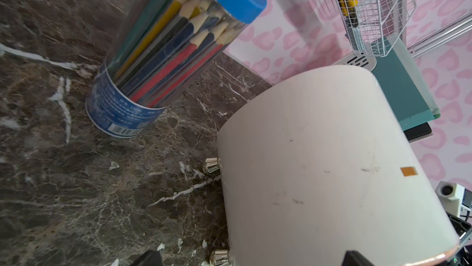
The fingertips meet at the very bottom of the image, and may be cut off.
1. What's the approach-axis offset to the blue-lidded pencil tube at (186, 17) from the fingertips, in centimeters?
9.3 cm
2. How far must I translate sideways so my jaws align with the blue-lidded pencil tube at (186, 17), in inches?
left by 1.8 in
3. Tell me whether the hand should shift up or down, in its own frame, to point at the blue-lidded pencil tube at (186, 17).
up
